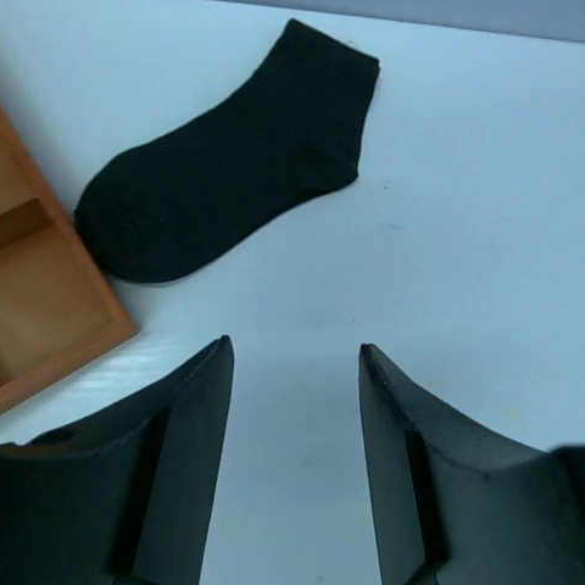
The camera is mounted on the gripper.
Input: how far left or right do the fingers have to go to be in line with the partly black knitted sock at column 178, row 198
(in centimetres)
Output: left by 8.7
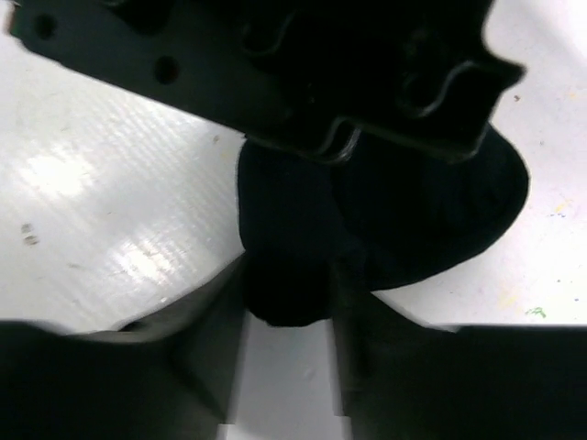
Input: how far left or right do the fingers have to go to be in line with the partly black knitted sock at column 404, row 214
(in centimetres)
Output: right by 4.8
